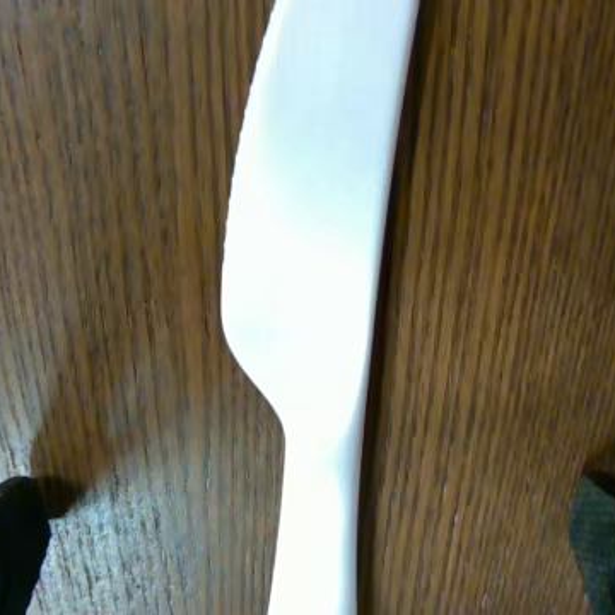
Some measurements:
Prompt: Compute the displacement from the fingertips to the white plastic knife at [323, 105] in the end-effector frame. Answer in millimetres. Number only. Count right and down and forward as positive.
Response: [2, -64, 6]

